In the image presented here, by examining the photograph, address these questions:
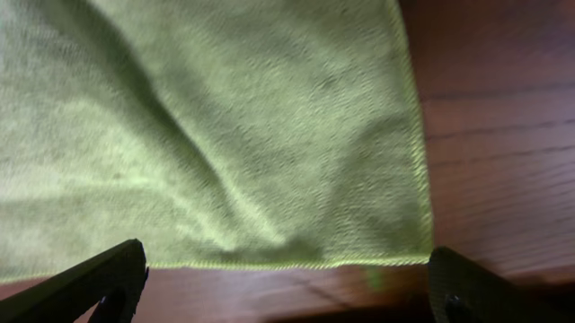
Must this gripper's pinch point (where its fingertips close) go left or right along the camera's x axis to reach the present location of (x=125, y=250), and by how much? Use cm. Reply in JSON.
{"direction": "left", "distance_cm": 4.6}

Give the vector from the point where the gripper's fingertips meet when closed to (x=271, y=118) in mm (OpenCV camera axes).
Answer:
(-7, -56, 54)

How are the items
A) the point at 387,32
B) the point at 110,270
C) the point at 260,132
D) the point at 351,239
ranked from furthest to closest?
the point at 351,239, the point at 260,132, the point at 387,32, the point at 110,270

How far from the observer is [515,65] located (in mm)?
140

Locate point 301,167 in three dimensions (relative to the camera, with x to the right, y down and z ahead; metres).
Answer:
(0.009, 0.004, 0.160)

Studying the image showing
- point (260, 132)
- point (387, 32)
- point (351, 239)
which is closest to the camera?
point (387, 32)

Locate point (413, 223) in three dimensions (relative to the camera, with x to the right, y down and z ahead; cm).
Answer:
(7.5, 3.7, 17.0)

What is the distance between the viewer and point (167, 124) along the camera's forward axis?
147mm

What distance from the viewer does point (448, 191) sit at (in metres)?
0.168

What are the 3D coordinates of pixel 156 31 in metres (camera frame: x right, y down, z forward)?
(-0.058, -0.058, 0.130)

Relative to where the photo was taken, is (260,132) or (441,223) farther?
(441,223)

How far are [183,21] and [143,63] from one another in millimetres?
28

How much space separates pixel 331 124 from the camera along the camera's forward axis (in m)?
0.151

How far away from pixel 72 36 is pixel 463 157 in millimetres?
204

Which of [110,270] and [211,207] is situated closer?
[110,270]

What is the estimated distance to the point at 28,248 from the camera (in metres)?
0.177

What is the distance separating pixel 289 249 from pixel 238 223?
0.117 ft

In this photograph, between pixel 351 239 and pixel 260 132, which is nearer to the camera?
pixel 260 132

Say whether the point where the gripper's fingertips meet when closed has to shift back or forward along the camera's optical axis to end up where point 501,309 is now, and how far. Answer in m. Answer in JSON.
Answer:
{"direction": "back", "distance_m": 0.031}

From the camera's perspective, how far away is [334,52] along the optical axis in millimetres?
137

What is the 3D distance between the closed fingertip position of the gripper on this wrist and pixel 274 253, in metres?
0.090

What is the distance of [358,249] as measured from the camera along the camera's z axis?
177 millimetres

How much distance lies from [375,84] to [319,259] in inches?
4.22

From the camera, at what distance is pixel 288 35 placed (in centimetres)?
13.3

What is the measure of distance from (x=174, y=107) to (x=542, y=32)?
17.7 centimetres

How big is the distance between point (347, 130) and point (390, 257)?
0.084 metres

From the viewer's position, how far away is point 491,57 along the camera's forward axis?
138mm
